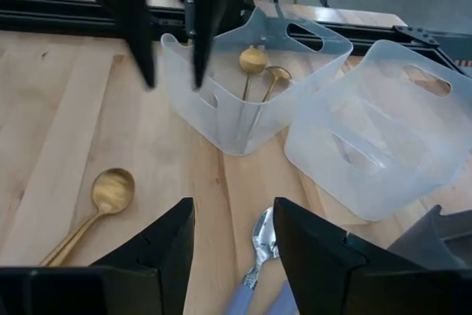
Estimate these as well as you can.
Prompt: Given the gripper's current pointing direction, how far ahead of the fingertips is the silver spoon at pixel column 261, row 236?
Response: 0.109 meters

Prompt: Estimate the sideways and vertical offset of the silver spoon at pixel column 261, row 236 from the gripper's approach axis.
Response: 0.033 meters to the right, 0.092 meters down

